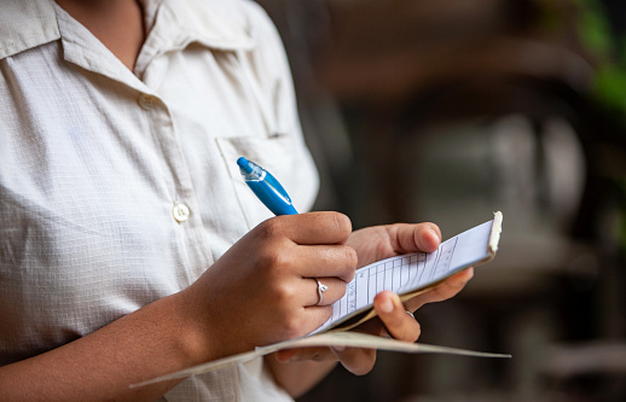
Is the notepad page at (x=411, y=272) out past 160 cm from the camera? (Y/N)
N
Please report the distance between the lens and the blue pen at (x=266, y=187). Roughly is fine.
It's about 64 cm away.
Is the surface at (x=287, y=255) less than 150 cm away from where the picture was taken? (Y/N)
Y
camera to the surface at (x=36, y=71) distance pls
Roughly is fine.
Estimated at 67 cm.
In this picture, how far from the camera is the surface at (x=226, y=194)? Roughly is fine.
The depth is 73 cm.
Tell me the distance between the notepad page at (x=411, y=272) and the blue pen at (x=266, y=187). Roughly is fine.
Roughly 12 cm in a straight line.
